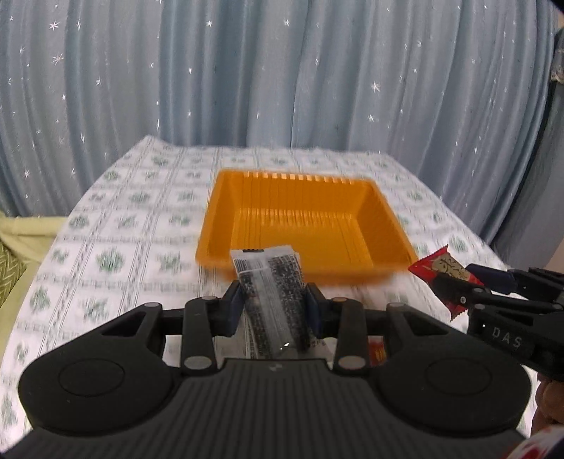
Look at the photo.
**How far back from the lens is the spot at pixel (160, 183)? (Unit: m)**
About 0.512 m.

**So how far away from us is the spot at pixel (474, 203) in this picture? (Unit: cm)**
About 107.1 cm.

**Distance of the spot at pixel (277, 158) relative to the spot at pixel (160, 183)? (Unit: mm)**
About 303 mm.

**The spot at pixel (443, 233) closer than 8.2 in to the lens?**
No.

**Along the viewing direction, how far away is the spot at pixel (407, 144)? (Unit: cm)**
About 87.9 cm.

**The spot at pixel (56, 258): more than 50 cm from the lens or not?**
No.

